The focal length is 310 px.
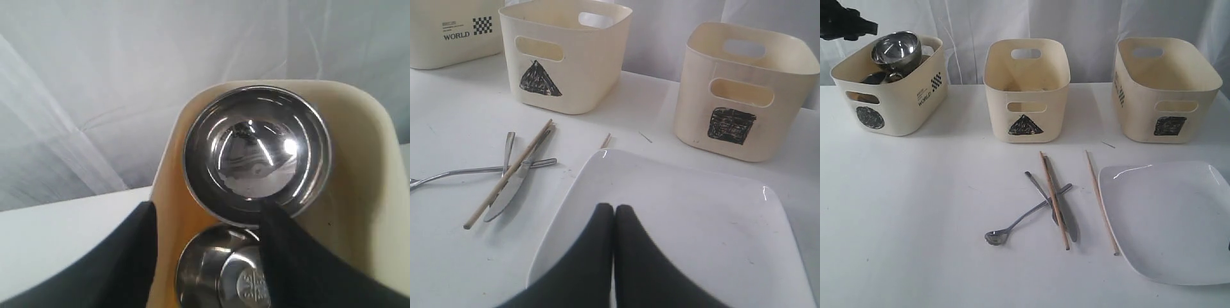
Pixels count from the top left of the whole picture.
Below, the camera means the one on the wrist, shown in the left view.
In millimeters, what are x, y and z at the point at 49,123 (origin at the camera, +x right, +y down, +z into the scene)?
(-203, -22, 418)

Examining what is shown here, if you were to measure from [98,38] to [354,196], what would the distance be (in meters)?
0.302

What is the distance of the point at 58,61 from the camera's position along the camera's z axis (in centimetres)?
34.7

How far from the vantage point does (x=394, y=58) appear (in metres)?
0.382

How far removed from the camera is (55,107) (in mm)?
398

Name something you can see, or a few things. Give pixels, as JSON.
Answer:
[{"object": "steel mug", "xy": [221, 273]}]

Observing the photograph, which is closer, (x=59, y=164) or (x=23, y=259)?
(x=23, y=259)

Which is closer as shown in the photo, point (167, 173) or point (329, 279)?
point (329, 279)

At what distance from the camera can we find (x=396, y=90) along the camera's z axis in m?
0.423

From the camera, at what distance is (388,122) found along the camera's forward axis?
24.9 centimetres

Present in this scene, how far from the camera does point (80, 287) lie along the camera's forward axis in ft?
0.216

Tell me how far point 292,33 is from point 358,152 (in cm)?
14.5

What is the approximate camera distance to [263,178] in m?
0.255

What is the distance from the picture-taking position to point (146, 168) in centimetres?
50.8

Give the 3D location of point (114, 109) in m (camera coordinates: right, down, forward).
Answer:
(-0.115, -0.038, 0.408)

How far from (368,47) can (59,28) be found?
1.110ft

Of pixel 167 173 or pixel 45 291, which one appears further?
pixel 167 173

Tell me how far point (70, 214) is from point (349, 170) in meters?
0.344
